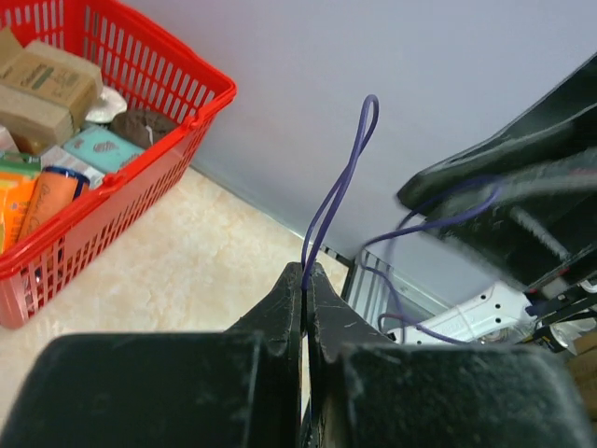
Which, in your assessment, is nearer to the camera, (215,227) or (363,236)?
(215,227)

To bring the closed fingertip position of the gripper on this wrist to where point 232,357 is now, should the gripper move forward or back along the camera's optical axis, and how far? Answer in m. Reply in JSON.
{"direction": "back", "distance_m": 0.116}

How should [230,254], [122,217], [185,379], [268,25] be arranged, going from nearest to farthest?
[185,379], [122,217], [268,25], [230,254]

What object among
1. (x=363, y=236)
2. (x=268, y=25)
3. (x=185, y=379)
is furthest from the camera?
(x=363, y=236)

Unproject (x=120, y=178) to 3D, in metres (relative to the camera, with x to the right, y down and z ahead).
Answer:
(-0.196, -0.049, 0.389)

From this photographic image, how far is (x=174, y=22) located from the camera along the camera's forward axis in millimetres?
651

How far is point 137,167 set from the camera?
41.6cm

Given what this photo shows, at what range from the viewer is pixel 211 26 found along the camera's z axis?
635 millimetres

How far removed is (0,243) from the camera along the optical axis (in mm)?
414

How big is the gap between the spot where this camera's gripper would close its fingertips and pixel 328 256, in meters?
0.681

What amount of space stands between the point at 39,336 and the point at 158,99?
0.422 meters

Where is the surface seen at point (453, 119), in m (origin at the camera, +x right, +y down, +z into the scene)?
(0.252, -0.175, 0.607)

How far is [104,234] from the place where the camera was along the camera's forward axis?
1.684 feet

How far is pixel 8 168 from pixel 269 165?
447 millimetres

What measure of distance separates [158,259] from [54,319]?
171 millimetres

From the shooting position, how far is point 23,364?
45.2 cm

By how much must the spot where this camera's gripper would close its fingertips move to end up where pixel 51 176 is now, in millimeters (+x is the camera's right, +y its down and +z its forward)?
(-316, -79, 303)

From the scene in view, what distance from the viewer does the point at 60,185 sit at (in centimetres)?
45.1

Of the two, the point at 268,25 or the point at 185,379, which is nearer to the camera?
the point at 185,379

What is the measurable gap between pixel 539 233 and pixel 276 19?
577mm

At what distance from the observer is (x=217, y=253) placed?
0.681m

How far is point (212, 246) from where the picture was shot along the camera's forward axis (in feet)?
2.244

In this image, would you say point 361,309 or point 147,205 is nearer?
point 147,205

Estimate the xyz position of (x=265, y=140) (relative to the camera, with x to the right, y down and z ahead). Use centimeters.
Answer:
(-7.8, -17.3, 74.9)

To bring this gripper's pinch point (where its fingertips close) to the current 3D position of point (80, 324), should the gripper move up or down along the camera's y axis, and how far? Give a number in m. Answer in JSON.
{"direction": "down", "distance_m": 0.121}

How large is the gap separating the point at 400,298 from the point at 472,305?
1.081ft

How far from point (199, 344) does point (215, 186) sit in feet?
2.529
